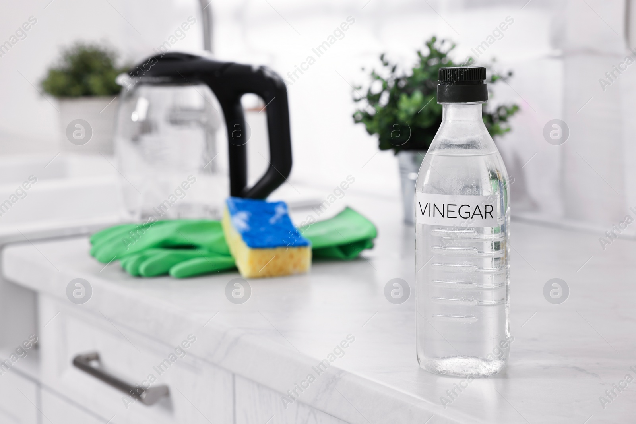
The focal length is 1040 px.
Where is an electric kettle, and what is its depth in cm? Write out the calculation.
Location: (193, 135)
Opposite edges: (121, 175), (285, 87)
Apparent size = sqrt((285 - 121)^2 + (175 - 87)^2) = 186 px
Physical size: about 21.3 cm
Distance = focal length * physical size / apparent size = 1040 * 21.3 / 186 = 119.1 cm
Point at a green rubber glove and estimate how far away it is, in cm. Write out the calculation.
Location: (212, 246)
Opposite edges: (93, 251), (375, 236)
Apparent size = sqrt((375 - 93)^2 + (251 - 236)^2) = 282 px
Physical size: about 28.4 cm
Distance = focal length * physical size / apparent size = 1040 * 28.4 / 282 = 104.7 cm
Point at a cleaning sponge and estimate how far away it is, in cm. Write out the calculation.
Location: (264, 239)
Opposite edges: (225, 206), (306, 271)
Apparent size = sqrt((306 - 225)^2 + (271 - 206)^2) = 104 px
Physical size: about 10.0 cm
Distance = focal length * physical size / apparent size = 1040 * 10.0 / 104 = 100.0 cm
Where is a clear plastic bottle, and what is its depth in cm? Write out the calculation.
Location: (463, 239)
Opposite edges: (463, 69), (463, 374)
Apparent size = 374 - 69 = 305 px
Physical size: about 22.0 cm
Distance = focal length * physical size / apparent size = 1040 * 22.0 / 305 = 75.0 cm
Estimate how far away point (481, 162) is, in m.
0.740
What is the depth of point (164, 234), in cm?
103.9
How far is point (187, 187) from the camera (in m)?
1.197
